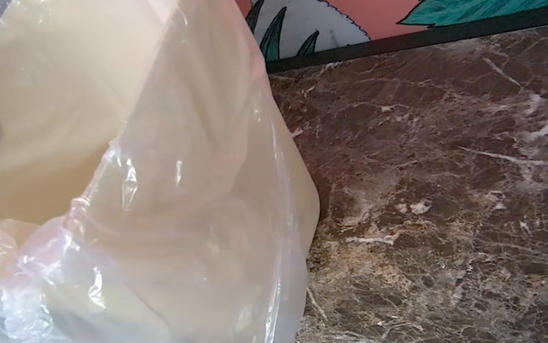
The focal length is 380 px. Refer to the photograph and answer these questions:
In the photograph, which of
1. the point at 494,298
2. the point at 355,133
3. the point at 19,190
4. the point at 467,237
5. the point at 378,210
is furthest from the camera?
the point at 355,133

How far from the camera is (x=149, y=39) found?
0.306 meters

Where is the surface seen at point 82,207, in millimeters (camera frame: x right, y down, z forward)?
(-78, 14, 146)

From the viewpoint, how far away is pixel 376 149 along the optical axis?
419 millimetres

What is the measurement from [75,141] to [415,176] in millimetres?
316

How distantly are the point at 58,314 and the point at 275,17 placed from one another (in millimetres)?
439

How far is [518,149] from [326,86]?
7.76 inches

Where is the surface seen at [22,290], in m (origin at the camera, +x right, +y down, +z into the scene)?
(-0.113, 0.049, 0.150)

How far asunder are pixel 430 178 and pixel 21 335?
13.79 inches

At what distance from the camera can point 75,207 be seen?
0.145 metres

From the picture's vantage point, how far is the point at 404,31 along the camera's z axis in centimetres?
50.1

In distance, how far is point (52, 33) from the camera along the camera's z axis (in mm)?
304

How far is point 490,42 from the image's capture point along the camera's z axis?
425 millimetres

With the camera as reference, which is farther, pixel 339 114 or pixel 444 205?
pixel 339 114

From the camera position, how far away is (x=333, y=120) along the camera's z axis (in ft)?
1.494

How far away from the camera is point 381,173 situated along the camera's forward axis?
40.4 centimetres

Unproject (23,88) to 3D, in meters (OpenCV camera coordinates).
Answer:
(-0.206, -0.064, 0.298)

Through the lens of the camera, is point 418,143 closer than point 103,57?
No

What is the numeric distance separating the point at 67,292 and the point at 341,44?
45.7 centimetres

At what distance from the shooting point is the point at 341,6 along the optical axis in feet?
1.603

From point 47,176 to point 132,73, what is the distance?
11.2 cm

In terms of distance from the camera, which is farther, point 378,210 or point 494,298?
point 378,210

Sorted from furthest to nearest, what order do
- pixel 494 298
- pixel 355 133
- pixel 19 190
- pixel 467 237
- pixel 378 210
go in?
1. pixel 355 133
2. pixel 378 210
3. pixel 467 237
4. pixel 494 298
5. pixel 19 190
